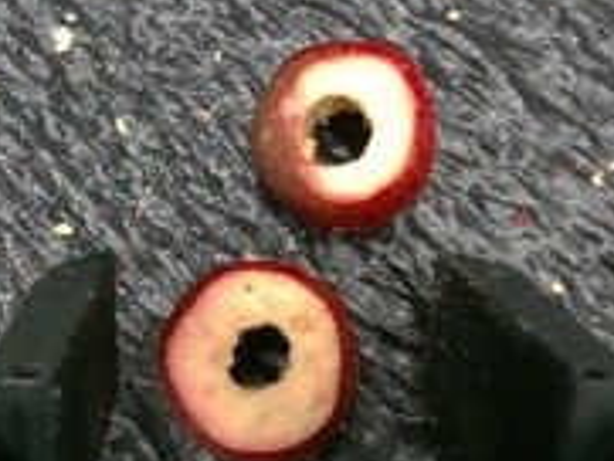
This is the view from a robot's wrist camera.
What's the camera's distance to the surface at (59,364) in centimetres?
about 7.0 centimetres
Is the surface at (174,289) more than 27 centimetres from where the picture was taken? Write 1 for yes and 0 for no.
0
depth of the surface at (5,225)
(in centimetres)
about 12.8 centimetres
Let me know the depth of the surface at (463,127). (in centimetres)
about 12.8 centimetres
